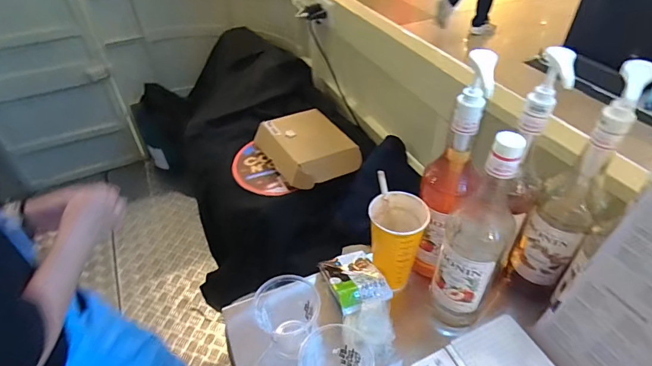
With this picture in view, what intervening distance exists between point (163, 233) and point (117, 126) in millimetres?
587

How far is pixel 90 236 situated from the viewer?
23.16 inches

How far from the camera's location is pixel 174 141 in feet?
6.786

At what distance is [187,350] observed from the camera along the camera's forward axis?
1452mm

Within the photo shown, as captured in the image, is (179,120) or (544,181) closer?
(544,181)

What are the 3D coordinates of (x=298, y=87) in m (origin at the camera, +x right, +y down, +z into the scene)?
(-0.105, -0.363, 1.506)

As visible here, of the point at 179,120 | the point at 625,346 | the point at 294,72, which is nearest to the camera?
the point at 625,346

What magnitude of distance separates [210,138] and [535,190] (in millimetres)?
1021

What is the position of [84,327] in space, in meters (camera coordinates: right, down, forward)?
(-0.366, 0.218, 0.599)

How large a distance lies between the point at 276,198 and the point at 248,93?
1.529 ft

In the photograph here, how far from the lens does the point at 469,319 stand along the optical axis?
0.644m

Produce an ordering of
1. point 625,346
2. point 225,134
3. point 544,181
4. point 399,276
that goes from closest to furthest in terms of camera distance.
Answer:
point 625,346, point 544,181, point 399,276, point 225,134

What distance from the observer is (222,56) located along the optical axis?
1.557 m

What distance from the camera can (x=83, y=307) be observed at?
640 millimetres

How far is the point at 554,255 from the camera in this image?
1.938 ft

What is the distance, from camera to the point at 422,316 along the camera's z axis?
0.718 m

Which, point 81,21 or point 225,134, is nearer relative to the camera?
point 225,134

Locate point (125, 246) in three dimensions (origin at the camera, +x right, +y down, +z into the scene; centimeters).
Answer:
(-89.1, 28.5, 176.3)

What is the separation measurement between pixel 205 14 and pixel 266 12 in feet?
0.900

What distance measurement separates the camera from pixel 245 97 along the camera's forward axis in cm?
140.2

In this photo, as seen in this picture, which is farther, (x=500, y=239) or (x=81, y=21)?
(x=81, y=21)

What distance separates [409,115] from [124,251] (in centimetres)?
139.3
